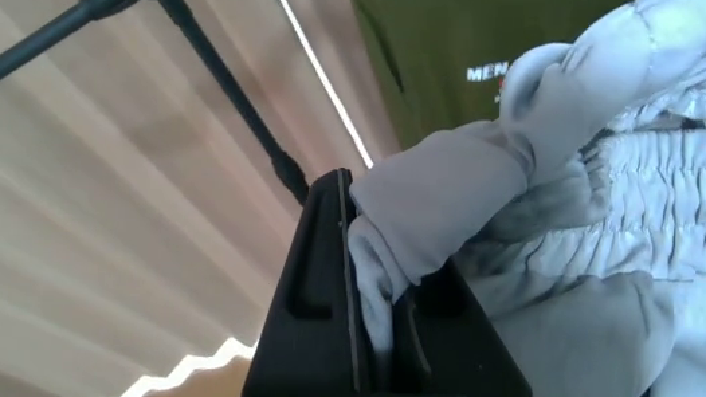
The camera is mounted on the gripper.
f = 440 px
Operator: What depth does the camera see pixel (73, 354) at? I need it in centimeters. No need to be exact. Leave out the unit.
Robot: 116
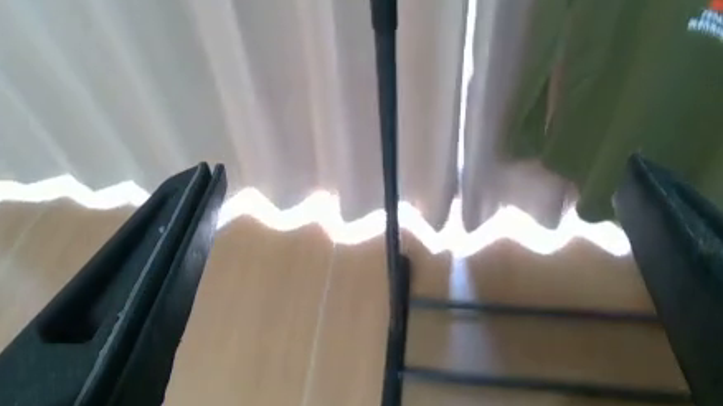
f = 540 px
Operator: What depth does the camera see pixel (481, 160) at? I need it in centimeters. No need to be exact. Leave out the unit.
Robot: 101
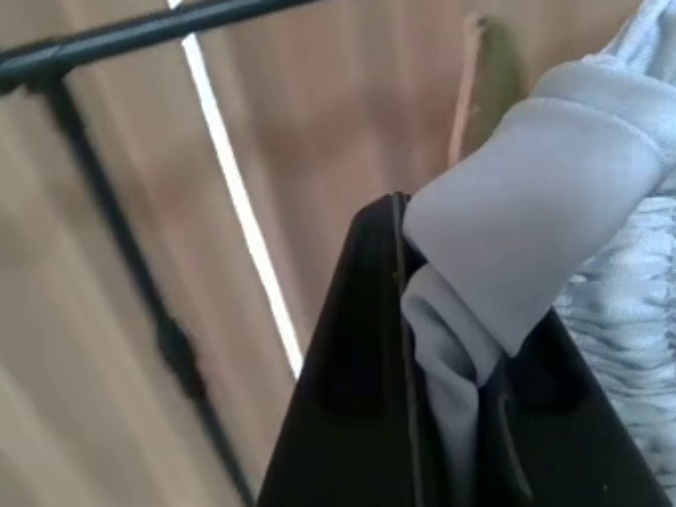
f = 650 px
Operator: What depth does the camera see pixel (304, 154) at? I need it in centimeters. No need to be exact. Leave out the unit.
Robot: 78
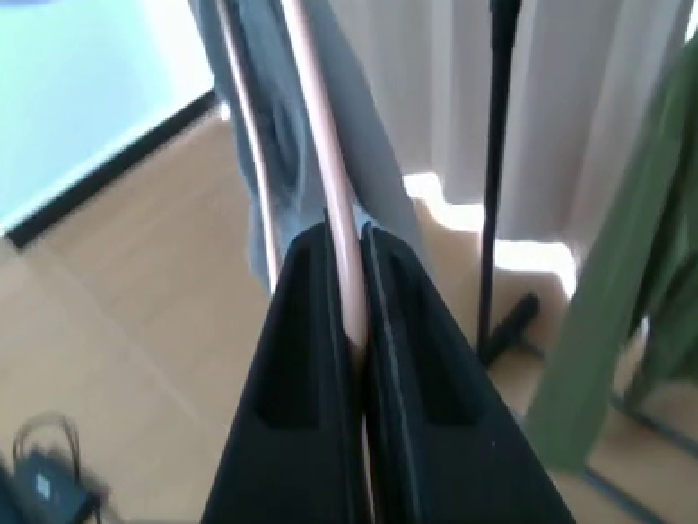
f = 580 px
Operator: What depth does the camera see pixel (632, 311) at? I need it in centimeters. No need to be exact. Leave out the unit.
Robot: 69
